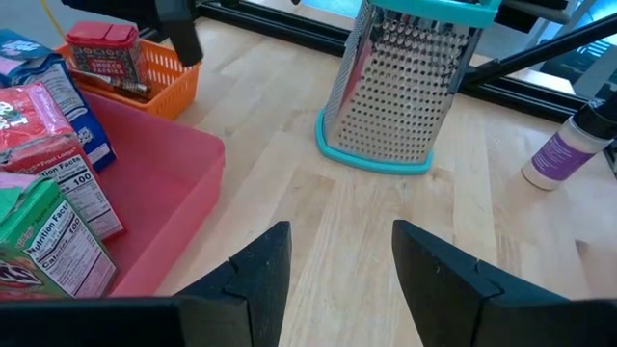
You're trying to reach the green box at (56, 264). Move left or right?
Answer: left
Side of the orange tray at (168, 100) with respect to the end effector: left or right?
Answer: left
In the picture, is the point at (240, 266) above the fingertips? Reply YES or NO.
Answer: NO
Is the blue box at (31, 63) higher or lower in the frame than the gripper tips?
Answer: higher
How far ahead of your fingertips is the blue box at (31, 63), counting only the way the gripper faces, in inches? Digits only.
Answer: 6
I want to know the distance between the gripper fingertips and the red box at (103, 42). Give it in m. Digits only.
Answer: 0.36
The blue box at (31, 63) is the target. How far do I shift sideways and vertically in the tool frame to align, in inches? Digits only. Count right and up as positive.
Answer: -9, 2
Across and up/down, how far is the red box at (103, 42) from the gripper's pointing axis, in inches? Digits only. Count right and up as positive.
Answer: -9, 3
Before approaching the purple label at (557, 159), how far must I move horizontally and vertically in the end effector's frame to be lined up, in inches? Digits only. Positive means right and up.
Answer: 11, -2
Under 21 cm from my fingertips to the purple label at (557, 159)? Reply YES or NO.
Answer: NO
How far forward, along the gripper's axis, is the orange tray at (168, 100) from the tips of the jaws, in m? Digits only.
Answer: 0.26
